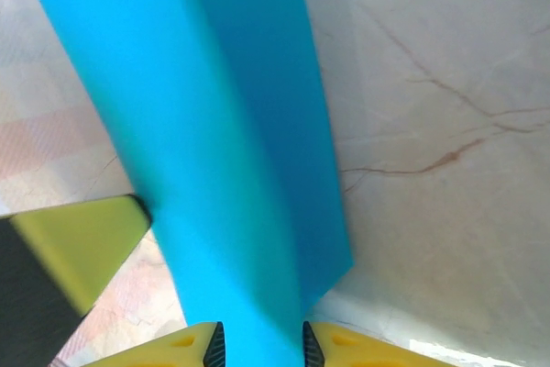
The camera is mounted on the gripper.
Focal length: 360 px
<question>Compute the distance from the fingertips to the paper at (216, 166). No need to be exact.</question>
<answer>5 cm</answer>
